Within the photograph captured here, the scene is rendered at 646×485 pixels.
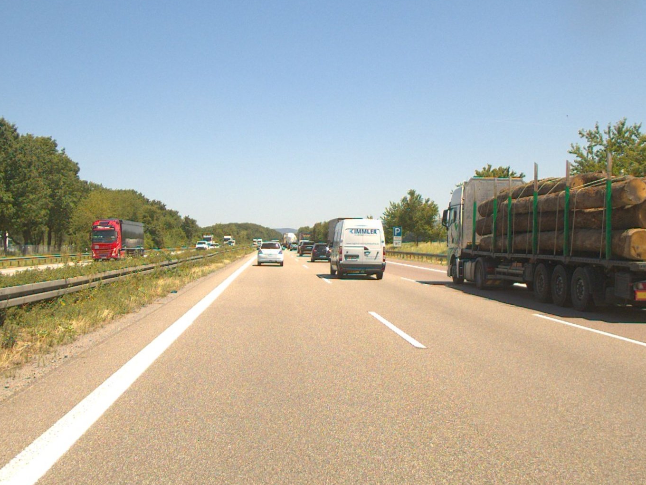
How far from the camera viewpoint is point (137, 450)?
5712 mm

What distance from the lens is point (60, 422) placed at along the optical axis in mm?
6365

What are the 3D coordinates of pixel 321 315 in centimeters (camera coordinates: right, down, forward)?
(-4, 147, 1638)

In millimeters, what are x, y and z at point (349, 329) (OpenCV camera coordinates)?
(476, 1496, 13915)

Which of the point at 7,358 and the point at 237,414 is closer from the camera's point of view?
the point at 237,414

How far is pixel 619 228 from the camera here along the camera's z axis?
16.8 m

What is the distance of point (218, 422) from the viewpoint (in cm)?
657

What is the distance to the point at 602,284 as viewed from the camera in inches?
701

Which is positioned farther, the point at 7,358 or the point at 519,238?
the point at 519,238

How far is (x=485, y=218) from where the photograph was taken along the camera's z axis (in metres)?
28.5

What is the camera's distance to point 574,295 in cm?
1944

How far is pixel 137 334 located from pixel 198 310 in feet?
15.3

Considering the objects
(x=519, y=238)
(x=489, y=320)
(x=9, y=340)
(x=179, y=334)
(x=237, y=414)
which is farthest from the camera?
(x=519, y=238)

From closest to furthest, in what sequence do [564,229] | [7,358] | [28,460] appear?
[28,460] < [7,358] < [564,229]

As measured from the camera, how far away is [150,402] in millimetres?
7235

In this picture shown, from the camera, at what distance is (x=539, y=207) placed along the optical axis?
72.0ft

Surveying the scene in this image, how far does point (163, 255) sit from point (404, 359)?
21144 mm

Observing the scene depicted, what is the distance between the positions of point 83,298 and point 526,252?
12.9 meters

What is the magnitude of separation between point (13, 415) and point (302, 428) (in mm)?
2539

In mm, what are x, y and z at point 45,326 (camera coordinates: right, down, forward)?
(-4598, 1327, 12556)

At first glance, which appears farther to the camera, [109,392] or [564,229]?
[564,229]

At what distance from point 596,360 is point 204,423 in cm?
625

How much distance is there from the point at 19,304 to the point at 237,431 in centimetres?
741
